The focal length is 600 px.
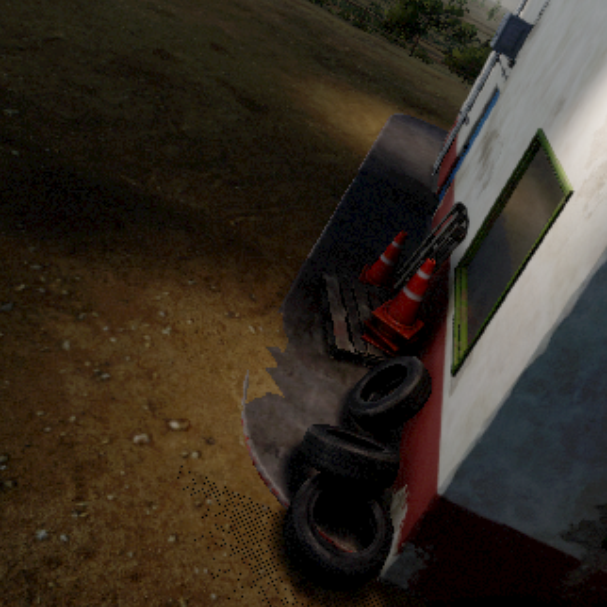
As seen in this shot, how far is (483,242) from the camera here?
5.44m

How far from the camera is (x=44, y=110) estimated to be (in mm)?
7142

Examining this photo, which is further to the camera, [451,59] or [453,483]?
[451,59]

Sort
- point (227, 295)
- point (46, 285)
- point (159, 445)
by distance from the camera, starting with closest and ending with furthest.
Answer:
point (159, 445) < point (46, 285) < point (227, 295)

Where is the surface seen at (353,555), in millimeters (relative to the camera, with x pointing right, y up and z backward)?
(334, -1462, -3897)

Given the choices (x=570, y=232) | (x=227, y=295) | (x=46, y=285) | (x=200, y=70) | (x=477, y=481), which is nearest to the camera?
(x=570, y=232)

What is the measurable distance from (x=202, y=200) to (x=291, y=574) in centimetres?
415

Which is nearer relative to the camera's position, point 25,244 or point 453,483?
point 453,483

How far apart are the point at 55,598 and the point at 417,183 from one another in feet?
27.4

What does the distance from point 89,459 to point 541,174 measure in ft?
12.1

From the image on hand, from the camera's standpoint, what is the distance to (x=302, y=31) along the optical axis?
1712cm

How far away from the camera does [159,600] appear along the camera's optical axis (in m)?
3.53

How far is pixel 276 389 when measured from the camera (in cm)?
503

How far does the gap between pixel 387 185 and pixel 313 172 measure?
141 centimetres

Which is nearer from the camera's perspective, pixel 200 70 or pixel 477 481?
pixel 477 481

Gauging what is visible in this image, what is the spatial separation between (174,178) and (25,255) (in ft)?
7.50

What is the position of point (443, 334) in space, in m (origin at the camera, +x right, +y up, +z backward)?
(1.22, -0.25, -5.17)

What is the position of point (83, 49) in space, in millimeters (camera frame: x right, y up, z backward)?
(-3249, 3835, -9140)

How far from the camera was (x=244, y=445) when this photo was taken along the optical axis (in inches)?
178

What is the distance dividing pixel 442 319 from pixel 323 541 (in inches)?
91.0

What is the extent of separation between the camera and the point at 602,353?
117 inches

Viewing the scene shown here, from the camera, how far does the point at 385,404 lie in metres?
4.63

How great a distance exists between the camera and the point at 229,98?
32.5 ft
